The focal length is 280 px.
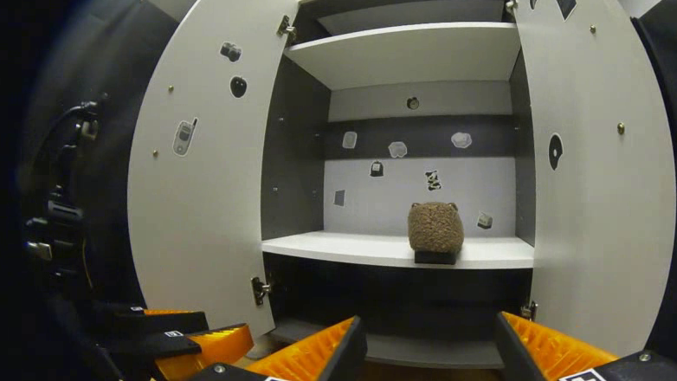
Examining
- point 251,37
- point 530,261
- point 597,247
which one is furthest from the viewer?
point 251,37

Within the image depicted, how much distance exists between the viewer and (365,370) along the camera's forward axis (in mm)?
486

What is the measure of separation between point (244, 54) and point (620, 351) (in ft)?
2.057

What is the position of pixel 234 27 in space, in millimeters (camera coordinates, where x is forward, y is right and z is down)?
(373, -209, -304)

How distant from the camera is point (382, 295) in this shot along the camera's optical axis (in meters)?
0.678

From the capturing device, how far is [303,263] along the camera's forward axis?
2.124 ft

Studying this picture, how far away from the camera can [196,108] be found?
35.1cm

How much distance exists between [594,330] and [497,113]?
639mm

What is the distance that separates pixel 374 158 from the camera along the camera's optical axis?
2.397 feet

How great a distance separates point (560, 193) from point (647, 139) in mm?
164

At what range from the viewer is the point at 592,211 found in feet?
0.484

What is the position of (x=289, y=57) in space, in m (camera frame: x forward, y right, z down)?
(0.562, -0.135, -0.335)

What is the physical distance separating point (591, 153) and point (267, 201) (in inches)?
20.66

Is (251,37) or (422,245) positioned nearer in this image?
(422,245)

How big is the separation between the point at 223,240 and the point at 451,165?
55.0 centimetres

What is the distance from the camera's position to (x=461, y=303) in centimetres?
56.6

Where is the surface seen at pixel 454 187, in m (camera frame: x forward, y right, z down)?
(0.644, 0.286, -0.008)

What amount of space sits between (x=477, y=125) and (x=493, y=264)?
1.467 ft

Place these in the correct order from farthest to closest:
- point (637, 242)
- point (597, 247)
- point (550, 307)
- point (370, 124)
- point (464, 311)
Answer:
1. point (370, 124)
2. point (464, 311)
3. point (550, 307)
4. point (597, 247)
5. point (637, 242)

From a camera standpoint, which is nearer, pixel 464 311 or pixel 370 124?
pixel 464 311

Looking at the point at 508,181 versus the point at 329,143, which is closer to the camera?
the point at 508,181

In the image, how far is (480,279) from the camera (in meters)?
0.581

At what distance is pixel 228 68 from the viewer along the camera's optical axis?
1.292 ft
